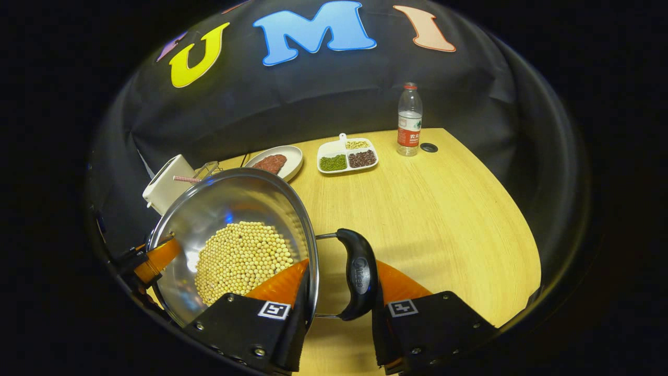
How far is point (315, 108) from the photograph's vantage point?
0.475 metres

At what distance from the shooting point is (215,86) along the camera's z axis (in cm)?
35.8

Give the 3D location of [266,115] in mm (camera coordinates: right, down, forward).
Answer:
(-233, -293, 483)

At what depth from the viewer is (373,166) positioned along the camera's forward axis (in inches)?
16.11

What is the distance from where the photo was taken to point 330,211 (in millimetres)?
333

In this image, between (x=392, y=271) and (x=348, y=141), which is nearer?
(x=392, y=271)

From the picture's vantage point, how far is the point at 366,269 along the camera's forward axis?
97 mm

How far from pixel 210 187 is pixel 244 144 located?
465 mm

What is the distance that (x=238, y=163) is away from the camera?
0.563 metres

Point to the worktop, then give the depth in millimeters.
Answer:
(443, 209), 275 millimeters

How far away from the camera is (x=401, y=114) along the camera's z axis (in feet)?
1.133

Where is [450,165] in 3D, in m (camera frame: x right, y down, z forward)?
(0.299, -0.077, 0.356)

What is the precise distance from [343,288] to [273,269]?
118mm

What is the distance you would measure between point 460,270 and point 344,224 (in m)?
0.228

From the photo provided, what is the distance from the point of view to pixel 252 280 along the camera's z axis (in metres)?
0.147

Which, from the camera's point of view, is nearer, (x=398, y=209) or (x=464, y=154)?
(x=398, y=209)

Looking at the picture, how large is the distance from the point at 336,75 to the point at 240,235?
1.683 feet

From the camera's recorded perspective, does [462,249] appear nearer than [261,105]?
Yes
